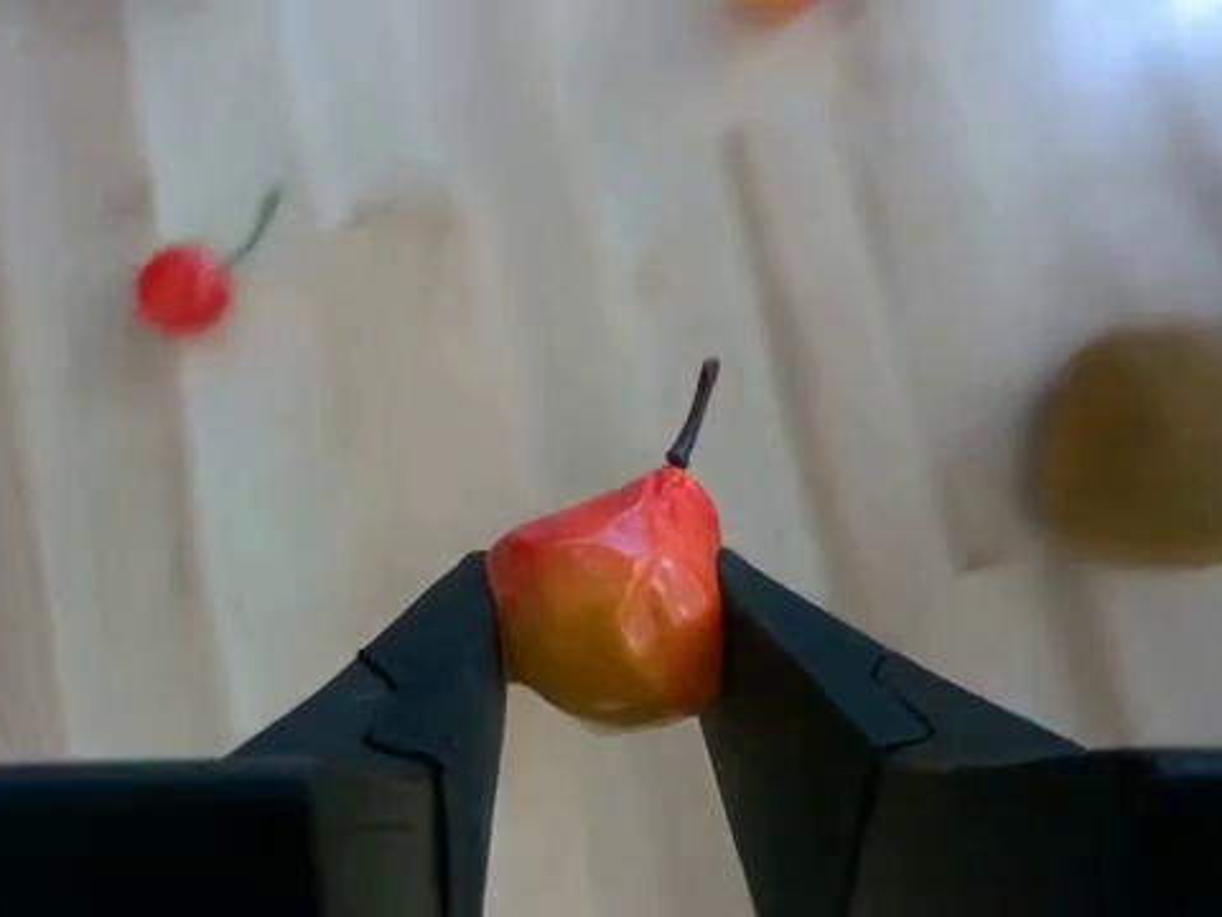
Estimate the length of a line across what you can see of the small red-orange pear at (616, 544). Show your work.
Actual size ≈ 2.6 cm
Edge pixels: (494, 546), (721, 543)
Size in the image = √((721 - 494)² + (546 - 543)²) = 227 px
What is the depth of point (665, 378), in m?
0.253
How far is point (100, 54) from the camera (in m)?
0.249
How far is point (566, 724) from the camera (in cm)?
23.5
